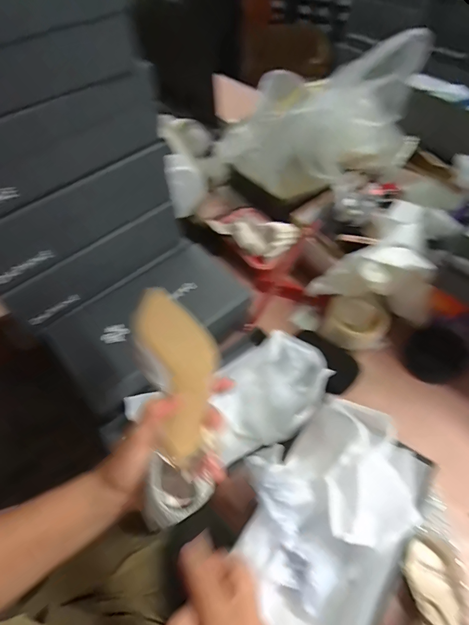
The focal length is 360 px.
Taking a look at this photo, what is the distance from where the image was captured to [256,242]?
708 mm

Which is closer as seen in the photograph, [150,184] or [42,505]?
[42,505]

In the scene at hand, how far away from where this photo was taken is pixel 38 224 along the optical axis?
452mm

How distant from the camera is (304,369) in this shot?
0.546 meters

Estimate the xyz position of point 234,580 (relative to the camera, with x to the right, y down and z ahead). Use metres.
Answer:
(0.000, 0.197, 0.264)

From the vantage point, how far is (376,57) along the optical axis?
0.616 meters

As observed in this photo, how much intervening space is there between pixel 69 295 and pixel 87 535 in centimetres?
34.7

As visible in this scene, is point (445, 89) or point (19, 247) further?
point (445, 89)

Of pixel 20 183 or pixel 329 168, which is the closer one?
pixel 20 183

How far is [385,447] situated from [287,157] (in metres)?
0.545

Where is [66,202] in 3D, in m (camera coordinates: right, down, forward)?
(-0.215, -0.142, 0.461)

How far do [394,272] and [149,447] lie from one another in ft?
1.259

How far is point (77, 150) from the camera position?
0.447 meters

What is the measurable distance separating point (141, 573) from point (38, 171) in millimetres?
510

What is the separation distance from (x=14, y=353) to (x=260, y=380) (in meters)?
1.212

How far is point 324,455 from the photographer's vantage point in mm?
506

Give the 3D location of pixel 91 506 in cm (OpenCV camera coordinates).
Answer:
(-12.5, 17.0, 31.5)

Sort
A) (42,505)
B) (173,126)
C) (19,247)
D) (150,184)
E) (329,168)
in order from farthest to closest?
1. (173,126)
2. (329,168)
3. (150,184)
4. (19,247)
5. (42,505)

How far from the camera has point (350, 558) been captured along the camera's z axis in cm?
42.6

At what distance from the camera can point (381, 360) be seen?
0.625m

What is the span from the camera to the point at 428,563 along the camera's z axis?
0.440 metres

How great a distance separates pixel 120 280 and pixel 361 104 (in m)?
0.551

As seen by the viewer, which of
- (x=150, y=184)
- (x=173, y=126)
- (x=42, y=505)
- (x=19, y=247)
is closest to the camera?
(x=42, y=505)
